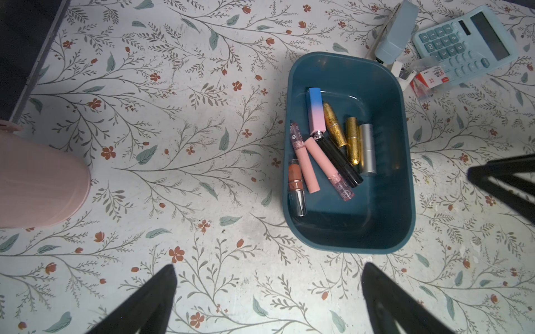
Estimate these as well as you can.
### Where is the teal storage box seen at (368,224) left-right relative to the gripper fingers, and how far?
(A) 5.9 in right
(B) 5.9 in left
(A) 5.9 in right

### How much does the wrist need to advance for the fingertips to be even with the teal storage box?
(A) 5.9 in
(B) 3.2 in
(A) 5.9 in

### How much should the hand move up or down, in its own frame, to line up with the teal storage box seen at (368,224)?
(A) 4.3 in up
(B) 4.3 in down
(B) 4.3 in down

